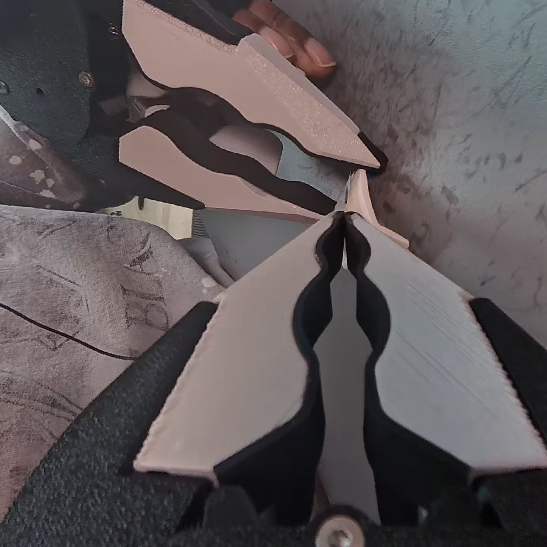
### How far is the spot at pixel (52, 101) to the panel at (364, 197)? No need to be exact.
13 centimeters

### Estimate the distance between the camera and the spot at pixel (474, 334). No need to be exact.
8 centimeters

### Which object has the greater depth, the spot at pixel (401, 70) or the spot at pixel (476, 304)?
the spot at pixel (401, 70)

### The panel at (364, 197) closer than 40 centimeters to the lens? Return a boolean.
true

### Depth order question: does the spot at pixel (52, 101) come after the spot at pixel (115, 339) going away from the camera? Return a boolean.
false

### ok so the spot at pixel (210, 144) and the spot at pixel (397, 544), which one is further away from the camera in this shot
the spot at pixel (210, 144)

